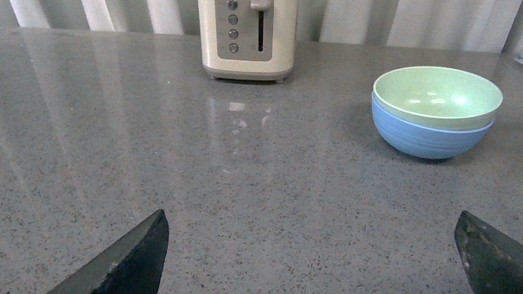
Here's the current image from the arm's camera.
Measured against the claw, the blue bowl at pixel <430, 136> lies right.
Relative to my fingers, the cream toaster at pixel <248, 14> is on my left.
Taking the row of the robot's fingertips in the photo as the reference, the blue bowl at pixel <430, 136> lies above it.
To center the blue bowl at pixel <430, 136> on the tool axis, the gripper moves 15 centimeters right and 9 centimeters down.
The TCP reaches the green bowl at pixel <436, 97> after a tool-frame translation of 20 centimeters right, 9 centimeters down and 34 centimeters forward.
